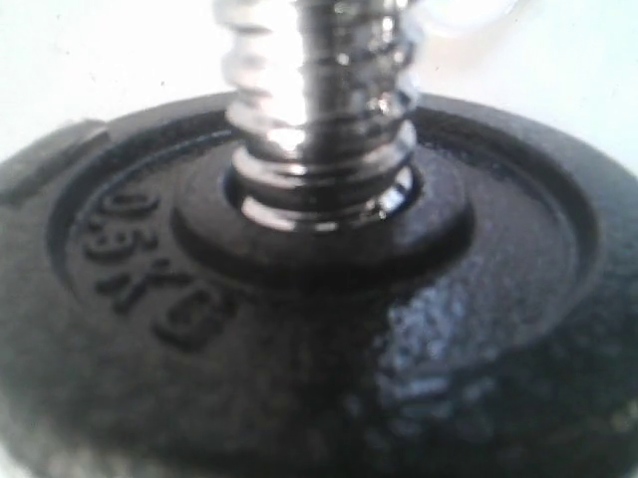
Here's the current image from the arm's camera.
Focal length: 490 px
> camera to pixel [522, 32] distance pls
23.0cm
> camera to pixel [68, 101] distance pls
19.3cm
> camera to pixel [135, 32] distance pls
19.9cm
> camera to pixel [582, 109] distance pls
23.6cm
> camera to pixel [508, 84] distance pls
23.0cm
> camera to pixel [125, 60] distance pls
19.8cm
